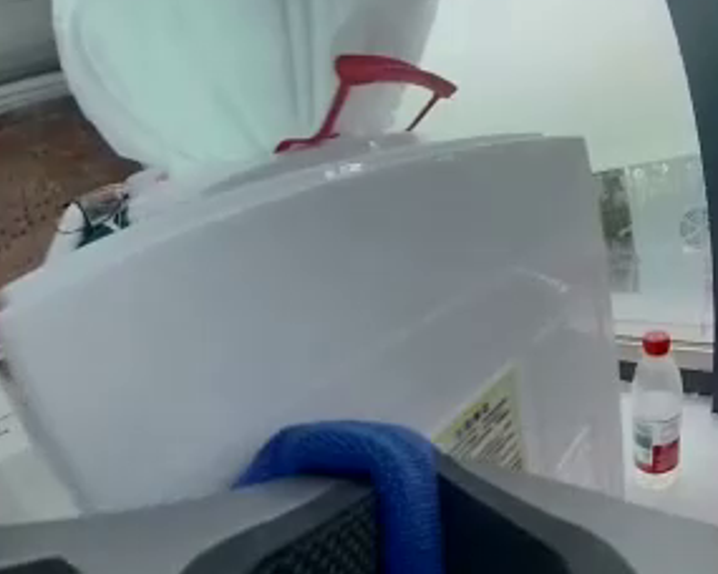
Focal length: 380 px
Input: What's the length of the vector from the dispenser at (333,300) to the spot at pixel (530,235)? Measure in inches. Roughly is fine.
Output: Approximately 4 inches
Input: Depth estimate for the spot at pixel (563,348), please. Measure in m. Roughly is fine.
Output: Approximately 0.18 meters
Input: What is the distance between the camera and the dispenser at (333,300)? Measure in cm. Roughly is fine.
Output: Approximately 11 centimeters
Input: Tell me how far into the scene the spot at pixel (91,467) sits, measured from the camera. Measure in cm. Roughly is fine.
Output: Approximately 8 centimeters
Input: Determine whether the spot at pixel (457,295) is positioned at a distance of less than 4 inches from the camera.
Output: No
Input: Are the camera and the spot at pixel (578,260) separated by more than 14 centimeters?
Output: Yes
